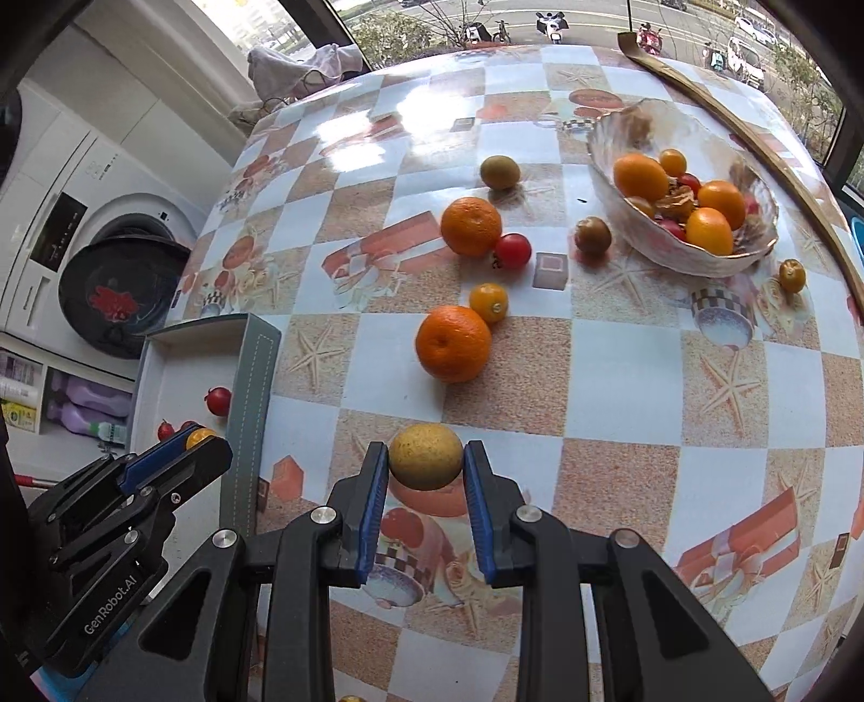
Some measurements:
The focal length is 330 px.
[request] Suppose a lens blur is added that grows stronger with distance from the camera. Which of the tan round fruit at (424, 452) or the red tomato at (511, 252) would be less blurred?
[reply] the tan round fruit
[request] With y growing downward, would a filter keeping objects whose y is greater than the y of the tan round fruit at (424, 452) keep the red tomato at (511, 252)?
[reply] no
